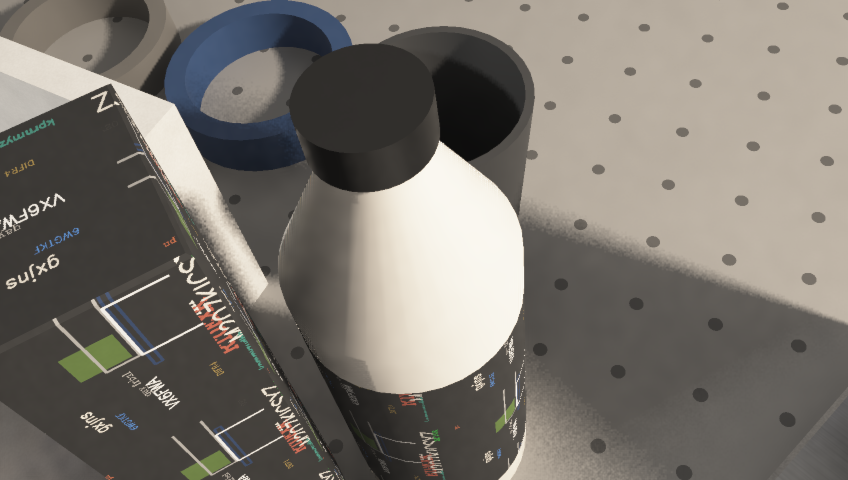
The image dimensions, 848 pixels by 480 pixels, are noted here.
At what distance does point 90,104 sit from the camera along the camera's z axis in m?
0.15

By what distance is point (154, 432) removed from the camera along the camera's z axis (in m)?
0.17

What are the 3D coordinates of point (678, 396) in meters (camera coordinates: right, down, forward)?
(0.100, 0.062, 0.330)

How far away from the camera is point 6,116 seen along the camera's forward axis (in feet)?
1.09

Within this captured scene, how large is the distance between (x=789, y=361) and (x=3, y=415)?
0.29 m

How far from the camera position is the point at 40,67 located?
296mm

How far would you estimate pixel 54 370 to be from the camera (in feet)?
0.45

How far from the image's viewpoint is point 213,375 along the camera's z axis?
0.536ft

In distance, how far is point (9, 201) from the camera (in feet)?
0.47

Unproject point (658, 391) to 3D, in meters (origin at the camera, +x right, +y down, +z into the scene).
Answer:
(0.093, 0.060, 0.332)

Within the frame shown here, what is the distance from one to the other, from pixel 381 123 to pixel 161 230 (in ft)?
0.16

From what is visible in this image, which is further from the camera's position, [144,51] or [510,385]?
[144,51]

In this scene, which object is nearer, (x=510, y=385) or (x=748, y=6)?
(x=510, y=385)

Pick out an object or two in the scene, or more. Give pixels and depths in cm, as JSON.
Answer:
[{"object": "bottle", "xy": [405, 274], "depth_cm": 19.0}]

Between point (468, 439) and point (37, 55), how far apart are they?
0.666 ft

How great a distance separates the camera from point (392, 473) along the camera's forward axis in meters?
0.28

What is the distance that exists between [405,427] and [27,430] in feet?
0.42
